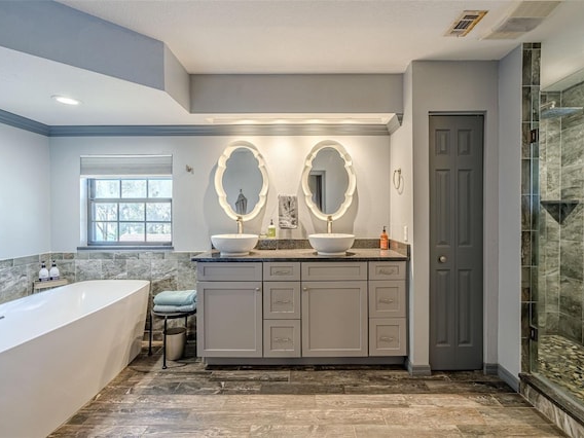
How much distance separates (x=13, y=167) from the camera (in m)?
3.12

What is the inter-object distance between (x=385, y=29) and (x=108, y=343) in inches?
125

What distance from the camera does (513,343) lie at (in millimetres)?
2457

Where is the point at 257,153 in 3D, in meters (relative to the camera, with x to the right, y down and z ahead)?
(-0.37, -0.70, 3.43)

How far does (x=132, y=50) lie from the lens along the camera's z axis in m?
2.29

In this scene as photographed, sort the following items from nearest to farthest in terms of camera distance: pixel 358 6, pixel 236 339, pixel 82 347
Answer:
pixel 358 6
pixel 82 347
pixel 236 339

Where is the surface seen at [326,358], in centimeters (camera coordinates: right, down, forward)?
(32, 126, 288)

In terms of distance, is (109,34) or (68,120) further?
(68,120)

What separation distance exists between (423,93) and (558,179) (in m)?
1.74

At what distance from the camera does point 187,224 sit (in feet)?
11.5

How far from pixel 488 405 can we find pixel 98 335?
2950 millimetres

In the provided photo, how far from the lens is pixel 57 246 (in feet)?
11.7

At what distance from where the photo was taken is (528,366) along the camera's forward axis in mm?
2356

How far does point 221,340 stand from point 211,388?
399 mm

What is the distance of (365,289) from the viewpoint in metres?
2.83

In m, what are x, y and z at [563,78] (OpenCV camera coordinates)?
(2.47, -1.27, 2.81)

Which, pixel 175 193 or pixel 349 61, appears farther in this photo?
pixel 175 193

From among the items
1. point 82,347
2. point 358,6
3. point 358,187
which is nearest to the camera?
point 358,6

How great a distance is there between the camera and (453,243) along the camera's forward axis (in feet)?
8.93

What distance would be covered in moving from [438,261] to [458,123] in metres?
1.20

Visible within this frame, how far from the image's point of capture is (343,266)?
2845mm

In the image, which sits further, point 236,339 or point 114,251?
point 114,251

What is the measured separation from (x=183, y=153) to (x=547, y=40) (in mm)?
3345
